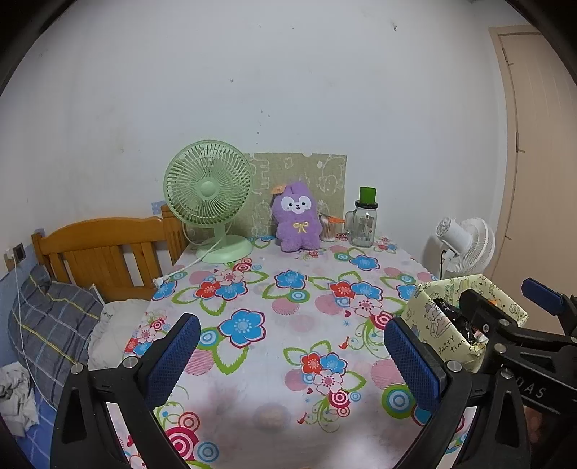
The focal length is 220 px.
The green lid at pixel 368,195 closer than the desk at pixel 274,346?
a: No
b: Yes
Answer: a
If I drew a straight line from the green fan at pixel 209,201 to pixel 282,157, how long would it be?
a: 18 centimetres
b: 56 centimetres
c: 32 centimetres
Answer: c
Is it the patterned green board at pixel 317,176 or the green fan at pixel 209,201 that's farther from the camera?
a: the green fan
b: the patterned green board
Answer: b
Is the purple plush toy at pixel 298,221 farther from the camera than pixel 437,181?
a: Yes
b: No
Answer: b
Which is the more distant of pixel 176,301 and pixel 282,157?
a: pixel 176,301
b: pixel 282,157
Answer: b
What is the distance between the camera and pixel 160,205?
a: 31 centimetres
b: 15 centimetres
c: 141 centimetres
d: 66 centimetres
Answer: d
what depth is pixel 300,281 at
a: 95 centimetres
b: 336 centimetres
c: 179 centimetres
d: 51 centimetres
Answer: d
